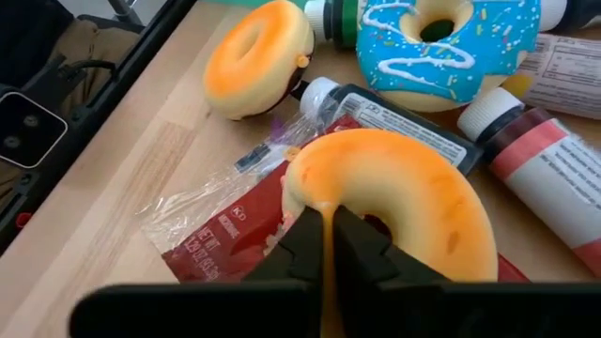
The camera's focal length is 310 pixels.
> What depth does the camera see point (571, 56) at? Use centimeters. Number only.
14.2
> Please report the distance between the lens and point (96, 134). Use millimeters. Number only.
242
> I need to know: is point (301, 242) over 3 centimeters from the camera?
yes
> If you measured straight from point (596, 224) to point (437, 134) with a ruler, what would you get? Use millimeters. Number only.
67
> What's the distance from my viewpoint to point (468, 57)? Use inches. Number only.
5.2
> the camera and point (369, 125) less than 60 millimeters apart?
no
